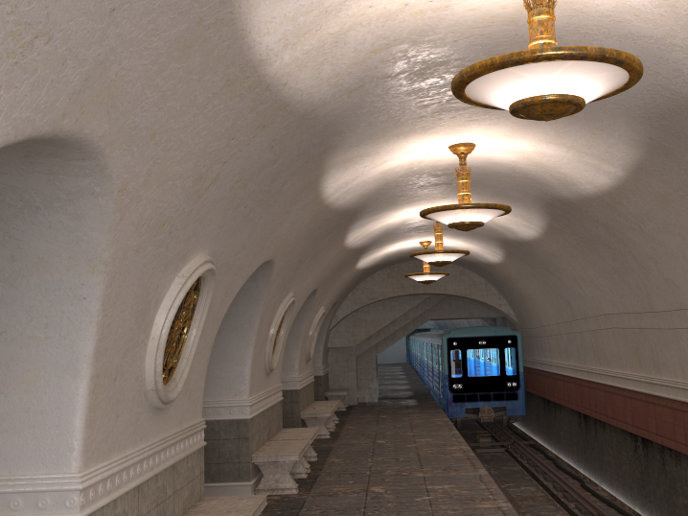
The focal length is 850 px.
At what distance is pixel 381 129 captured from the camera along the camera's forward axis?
7.84 metres

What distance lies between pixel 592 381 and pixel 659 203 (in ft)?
24.6

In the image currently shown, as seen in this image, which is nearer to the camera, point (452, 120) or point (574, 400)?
point (452, 120)

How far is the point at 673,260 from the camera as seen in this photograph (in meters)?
9.70

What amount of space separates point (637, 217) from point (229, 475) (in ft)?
19.5

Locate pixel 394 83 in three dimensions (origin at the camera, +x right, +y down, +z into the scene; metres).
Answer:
(0.39, -1.35, 6.52)

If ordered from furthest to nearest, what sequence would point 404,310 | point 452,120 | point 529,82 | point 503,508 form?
point 404,310 > point 503,508 > point 452,120 > point 529,82

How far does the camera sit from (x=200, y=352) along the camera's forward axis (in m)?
7.98

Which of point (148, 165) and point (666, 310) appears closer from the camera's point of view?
point (148, 165)

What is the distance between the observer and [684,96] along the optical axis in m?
6.28

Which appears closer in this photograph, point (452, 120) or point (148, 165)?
point (148, 165)

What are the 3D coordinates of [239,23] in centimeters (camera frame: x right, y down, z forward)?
(-51, -114, 412)

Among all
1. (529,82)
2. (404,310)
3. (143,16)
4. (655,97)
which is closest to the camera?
(143,16)

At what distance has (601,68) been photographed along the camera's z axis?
4.13 m

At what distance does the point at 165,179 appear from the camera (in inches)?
196

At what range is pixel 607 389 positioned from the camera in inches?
577

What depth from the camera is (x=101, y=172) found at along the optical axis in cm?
421

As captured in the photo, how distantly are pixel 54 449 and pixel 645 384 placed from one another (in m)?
9.57

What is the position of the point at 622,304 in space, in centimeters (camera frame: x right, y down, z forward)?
(420, 70, 1266)

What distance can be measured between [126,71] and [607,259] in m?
9.62

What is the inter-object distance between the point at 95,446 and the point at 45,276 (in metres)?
1.15

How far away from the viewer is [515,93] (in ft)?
14.1

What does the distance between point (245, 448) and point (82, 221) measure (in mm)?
6912
